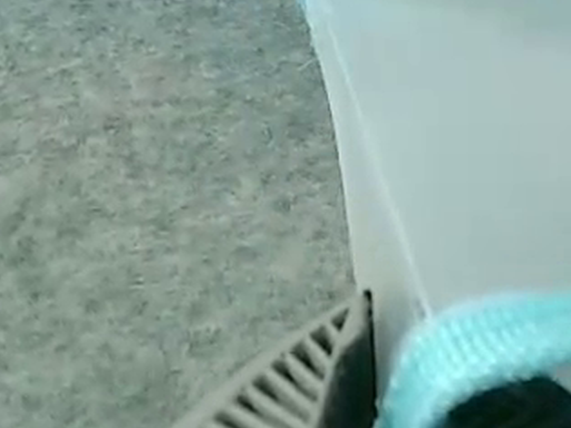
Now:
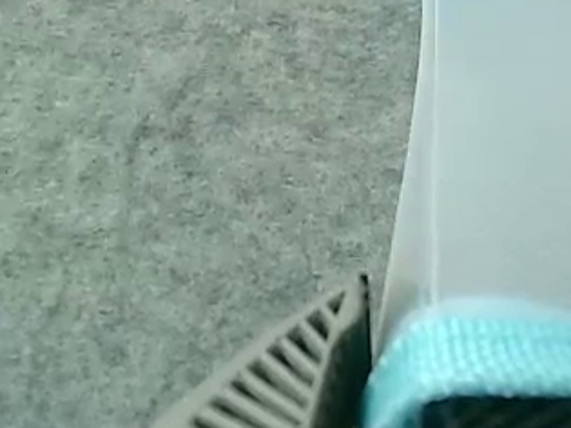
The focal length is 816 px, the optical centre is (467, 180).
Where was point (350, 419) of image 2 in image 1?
on the gripper
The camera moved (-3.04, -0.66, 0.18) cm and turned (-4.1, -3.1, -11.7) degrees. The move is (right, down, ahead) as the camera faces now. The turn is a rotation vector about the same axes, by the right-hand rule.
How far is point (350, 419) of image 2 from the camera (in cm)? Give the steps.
In image 1: it moves with the camera, so can't triangulate
Depth ≈ 10.9 cm
